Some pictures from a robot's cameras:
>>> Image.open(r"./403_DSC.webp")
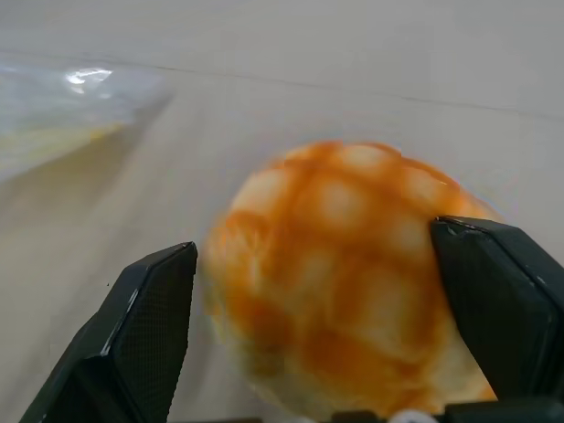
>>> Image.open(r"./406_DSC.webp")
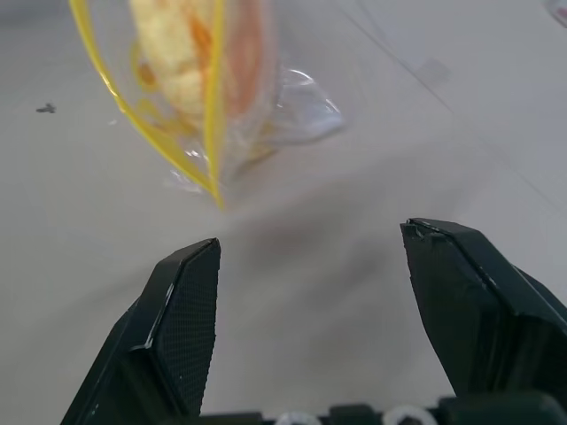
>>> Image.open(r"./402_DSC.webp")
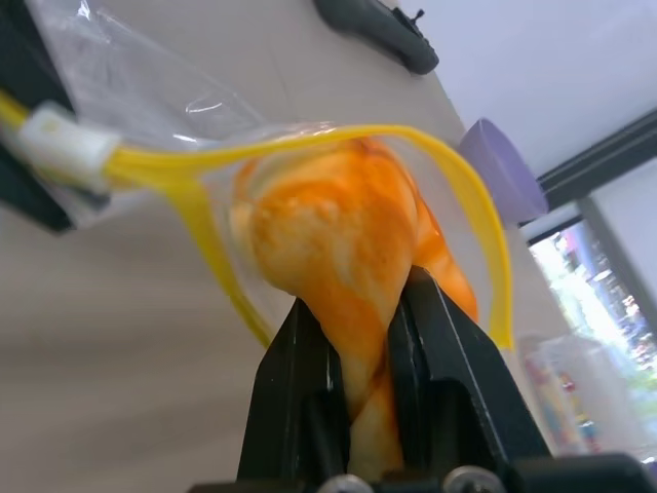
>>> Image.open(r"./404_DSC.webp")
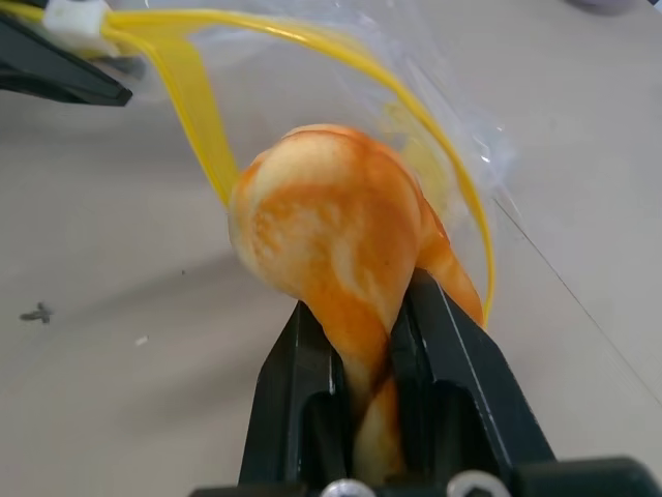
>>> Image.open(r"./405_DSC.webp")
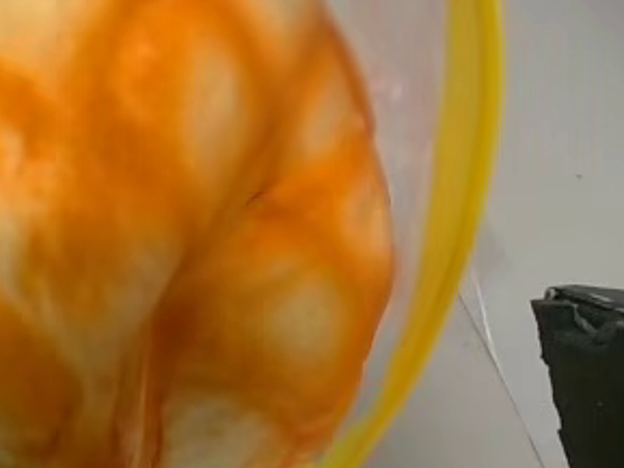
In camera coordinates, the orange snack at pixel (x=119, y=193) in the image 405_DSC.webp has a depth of 2 in.
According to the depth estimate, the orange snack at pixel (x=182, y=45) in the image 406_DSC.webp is 5 in from the camera.
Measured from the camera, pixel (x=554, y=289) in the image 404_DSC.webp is 8 in away.
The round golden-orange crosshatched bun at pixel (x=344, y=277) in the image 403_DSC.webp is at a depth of 3 in.
